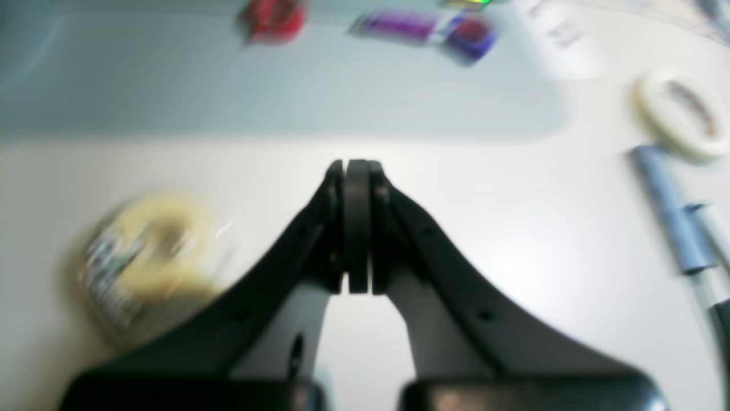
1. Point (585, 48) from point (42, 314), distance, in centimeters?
The segment joining point (585, 48) and point (42, 314) has a length of 51.7 centimeters.
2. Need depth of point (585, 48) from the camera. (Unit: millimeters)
Relative to the camera, point (585, 48) sits at a depth of 347 millimeters.
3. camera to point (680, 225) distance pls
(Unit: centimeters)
Point (680, 225) is at a depth of 24.9 centimeters.
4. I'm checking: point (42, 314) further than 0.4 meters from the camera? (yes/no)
no
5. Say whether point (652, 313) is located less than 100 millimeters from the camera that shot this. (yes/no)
no
